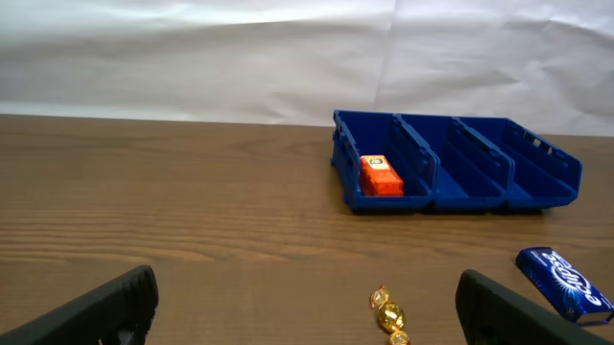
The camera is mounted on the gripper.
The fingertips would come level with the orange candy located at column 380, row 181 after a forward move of 10.9in.
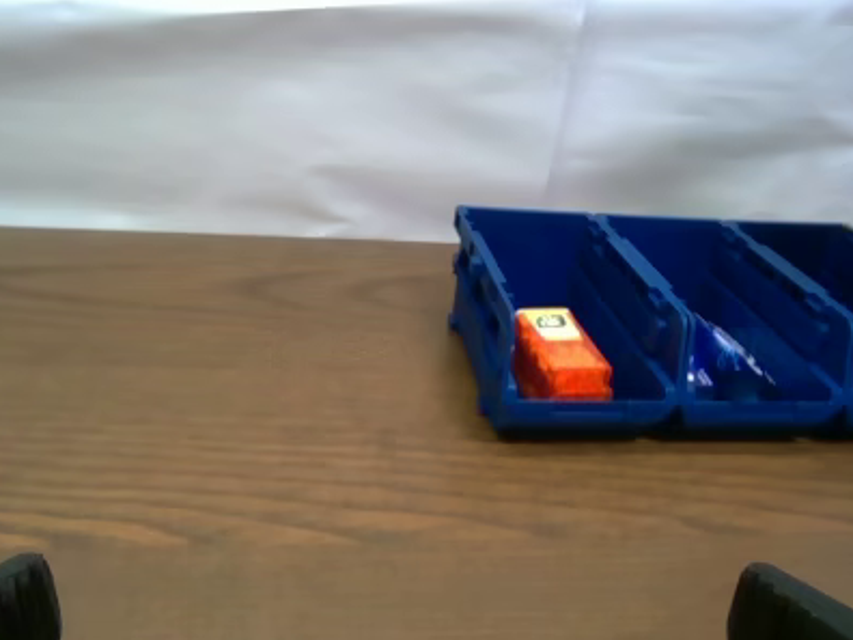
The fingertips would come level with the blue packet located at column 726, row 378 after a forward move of 12.2in.
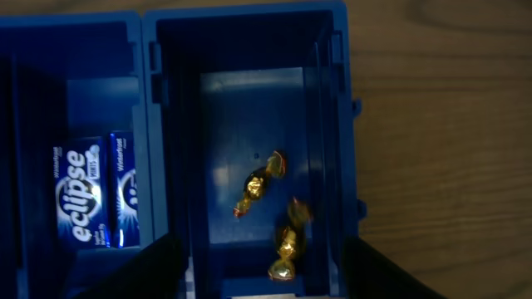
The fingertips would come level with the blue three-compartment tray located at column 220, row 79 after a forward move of 5.4in.
